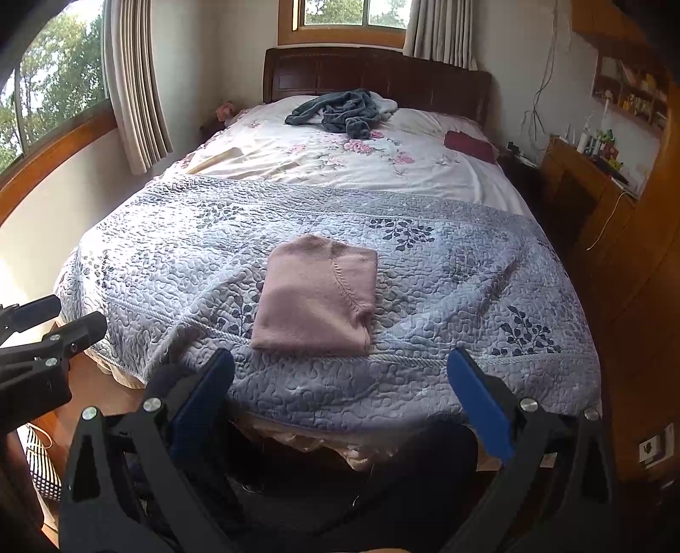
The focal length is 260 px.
Operator: Depth difference? pixel column 479, row 231 vs. the pink garment at column 316, row 295.
Robot: around 24.0cm
Operator: What is the distance between pixel column 221, row 182 and the pink garment at column 316, row 295, measured point to point?
Robot: around 72.1cm
Operator: Could you estimate how far pixel column 221, row 182 is from the camera?
Robot: around 90.1cm
Operator: Looking at this photo, would you say pixel column 257, row 426 is nearer to the camera than pixel column 531, row 119? Write 1 for yes and 0 for no.
Robot: 1
Operator: How far is pixel column 396, row 320 from where the picture was taken?
Robot: around 52.0cm
Operator: Checking: how far is pixel column 504, row 308 from my camera right now?
Robot: around 52.5cm
Operator: Work out how far pixel column 222, row 280 is from the camera's viewpoint.
Robot: around 53.7cm
